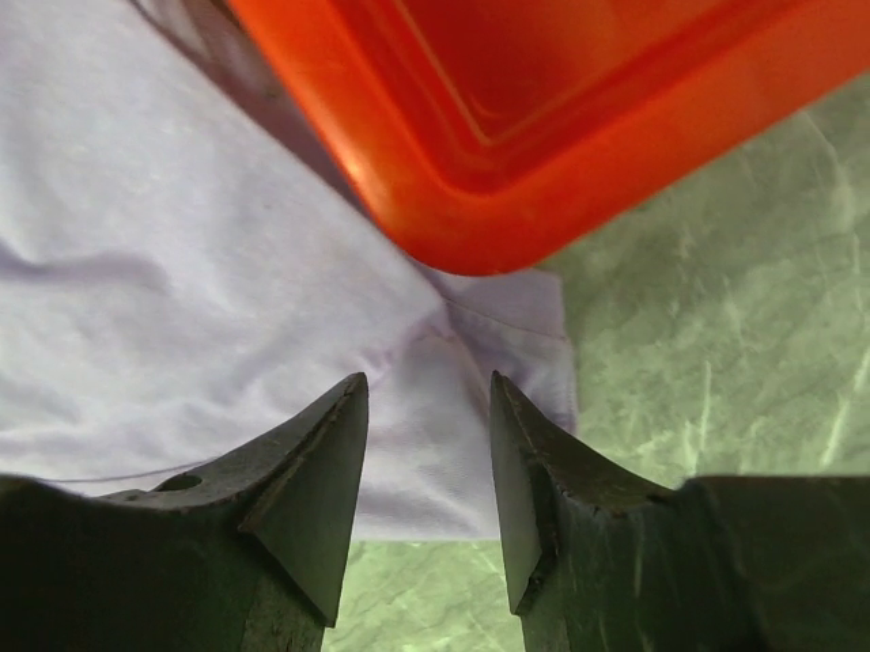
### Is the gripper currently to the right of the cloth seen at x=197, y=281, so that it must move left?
yes

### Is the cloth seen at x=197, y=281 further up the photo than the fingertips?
yes

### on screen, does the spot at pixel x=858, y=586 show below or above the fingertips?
below

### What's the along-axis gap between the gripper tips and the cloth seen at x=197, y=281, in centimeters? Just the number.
3.6

